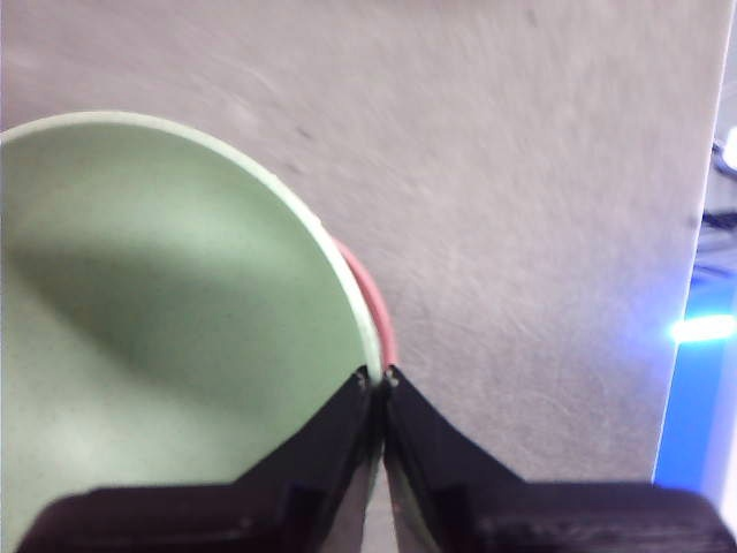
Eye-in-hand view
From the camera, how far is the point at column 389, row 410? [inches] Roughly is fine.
4 in.
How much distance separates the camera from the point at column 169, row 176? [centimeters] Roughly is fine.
15 cm.
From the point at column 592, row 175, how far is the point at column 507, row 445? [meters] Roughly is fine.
0.18 m.
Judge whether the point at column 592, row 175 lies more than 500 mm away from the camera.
No.
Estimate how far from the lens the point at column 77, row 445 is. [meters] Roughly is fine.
0.17 m.
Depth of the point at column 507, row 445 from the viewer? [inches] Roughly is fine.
13 in.
